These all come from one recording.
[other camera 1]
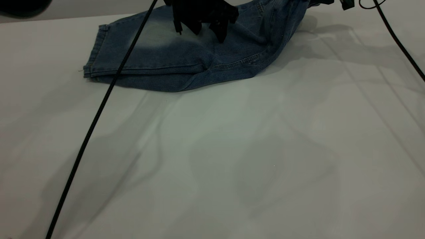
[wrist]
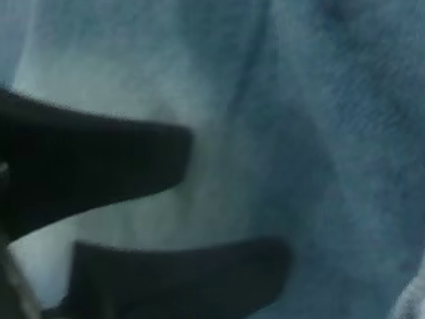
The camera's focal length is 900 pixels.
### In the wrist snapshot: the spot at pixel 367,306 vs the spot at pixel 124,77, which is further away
The spot at pixel 124,77

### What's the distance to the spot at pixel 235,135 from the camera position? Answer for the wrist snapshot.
10.9 inches

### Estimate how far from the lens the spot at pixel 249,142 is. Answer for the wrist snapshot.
10.7 inches

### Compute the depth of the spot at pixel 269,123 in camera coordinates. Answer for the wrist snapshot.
10.5 inches

